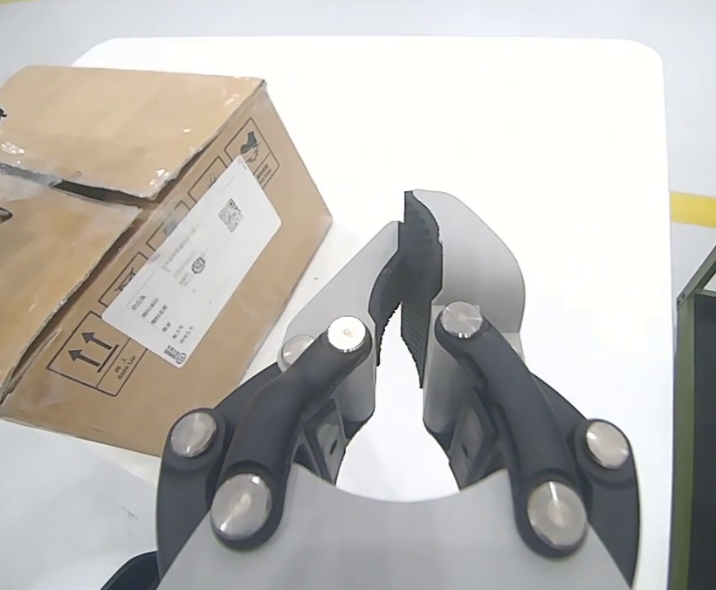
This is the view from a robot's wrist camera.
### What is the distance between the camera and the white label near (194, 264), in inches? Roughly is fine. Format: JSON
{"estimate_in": 11}

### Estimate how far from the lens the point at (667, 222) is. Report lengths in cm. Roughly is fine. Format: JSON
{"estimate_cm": 32}

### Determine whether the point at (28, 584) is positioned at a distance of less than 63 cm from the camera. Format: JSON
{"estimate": false}

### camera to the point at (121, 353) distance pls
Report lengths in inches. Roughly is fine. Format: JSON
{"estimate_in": 10}

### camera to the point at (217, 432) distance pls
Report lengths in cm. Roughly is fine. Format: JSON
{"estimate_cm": 8}

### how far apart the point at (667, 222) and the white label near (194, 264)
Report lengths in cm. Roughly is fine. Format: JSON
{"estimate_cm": 37}

